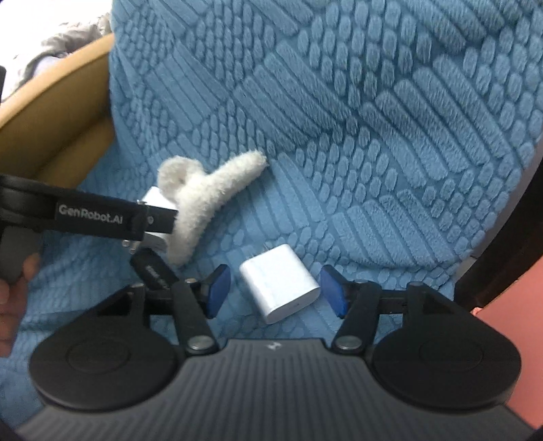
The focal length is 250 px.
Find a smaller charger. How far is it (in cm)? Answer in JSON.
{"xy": [280, 283], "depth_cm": 16.2}
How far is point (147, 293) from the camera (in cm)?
8.0
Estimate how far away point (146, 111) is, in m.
0.206
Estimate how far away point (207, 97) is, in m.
0.184
